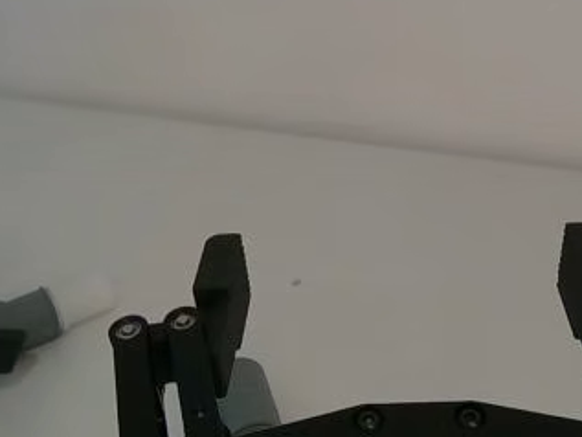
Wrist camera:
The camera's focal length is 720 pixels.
Query: Distance from camera to the point at (96, 230): does it exceed 7 inches? True or false?
Result: True.
Query: Estimate the distance from the camera to the point at (404, 291). (Unit: inches)
Result: Somewhere near 14.8 inches.
Query: Depth estimate for the point at (481, 114), please. (Unit: inches)
Result: 17.9 inches.
Query: Estimate the distance from the camera to the point at (217, 17). (Unit: inches)
Result: I'd say 18.5 inches.
Query: Could you check which is nearer to the camera, the point at (162, 353) or the point at (344, 434)?
Result: The point at (344, 434), I think.
